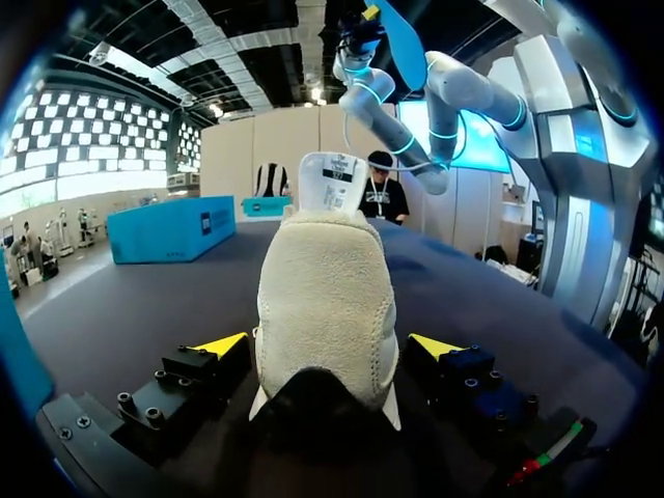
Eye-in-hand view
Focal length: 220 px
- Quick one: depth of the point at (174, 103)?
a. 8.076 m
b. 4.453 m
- b
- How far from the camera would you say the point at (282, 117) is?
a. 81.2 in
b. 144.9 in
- a
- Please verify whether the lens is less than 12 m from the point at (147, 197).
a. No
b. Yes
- b
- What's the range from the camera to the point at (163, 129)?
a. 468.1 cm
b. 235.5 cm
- a
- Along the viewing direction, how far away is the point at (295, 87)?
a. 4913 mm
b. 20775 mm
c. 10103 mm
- a
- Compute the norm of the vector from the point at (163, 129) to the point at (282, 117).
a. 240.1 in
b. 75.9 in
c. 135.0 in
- a
